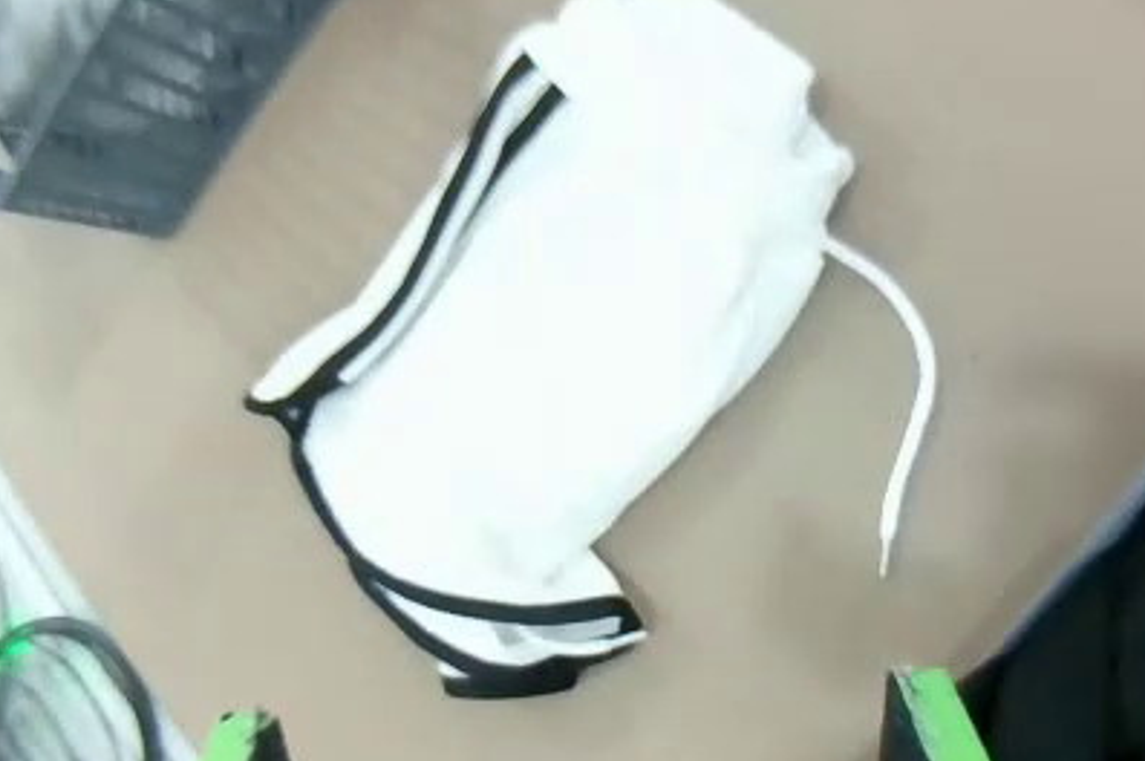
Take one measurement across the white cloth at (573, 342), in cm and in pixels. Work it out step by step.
Actual size: about 27.7 cm
Edge pixels: (380, 601), (792, 52)
Size in the image = sqrt((792 - 380)^2 + (601 - 52)^2) = 686 px
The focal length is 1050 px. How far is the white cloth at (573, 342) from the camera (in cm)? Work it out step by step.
Depth = focal length * actual size / size in the image = 1050 * 27.7 / 686 = 42.4 cm
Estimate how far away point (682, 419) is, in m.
0.40
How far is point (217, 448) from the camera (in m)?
0.52
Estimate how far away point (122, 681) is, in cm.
72.1
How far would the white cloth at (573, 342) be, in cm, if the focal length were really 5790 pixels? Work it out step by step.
Depth = focal length * actual size / size in the image = 5790 * 27.7 / 686 = 233.8 cm
